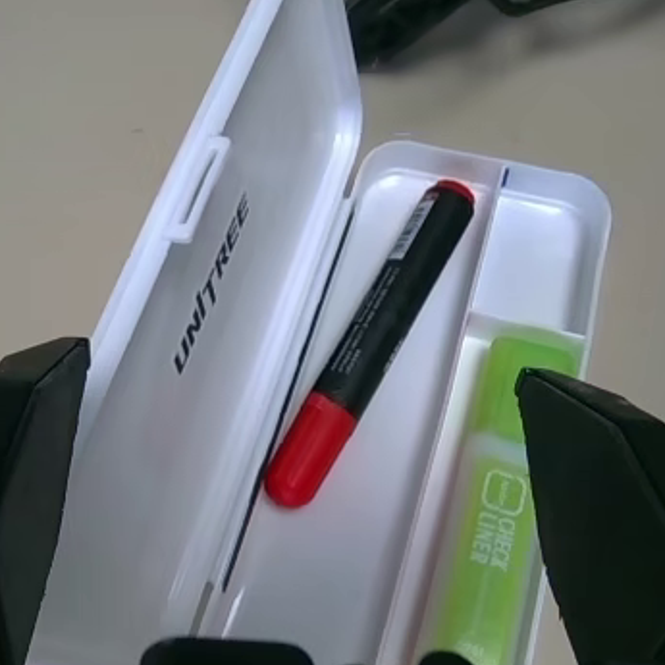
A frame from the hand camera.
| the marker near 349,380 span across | 16 mm |
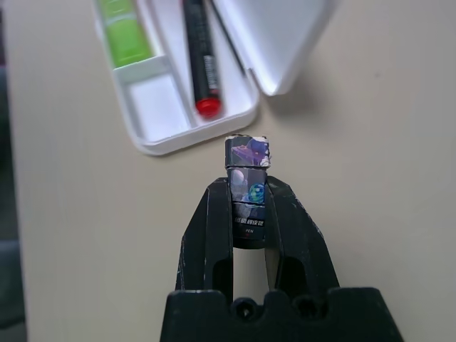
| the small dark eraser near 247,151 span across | 12 mm |
